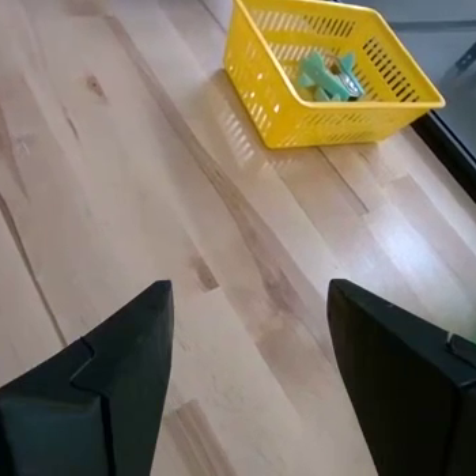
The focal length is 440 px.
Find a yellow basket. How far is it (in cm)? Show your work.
Position in the image: (283, 26)
Edge pixels: (225, 63), (441, 95)
Size in the image = sqrt((441 - 225)^2 + (95 - 63)^2) = 218 px
True size ≈ 17.0 cm
Depth = focal length * true size / size in the image = 440 * 17.0 / 218 = 34.3 cm
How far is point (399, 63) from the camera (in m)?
0.36
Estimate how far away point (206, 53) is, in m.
0.35
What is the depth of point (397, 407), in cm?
7.4
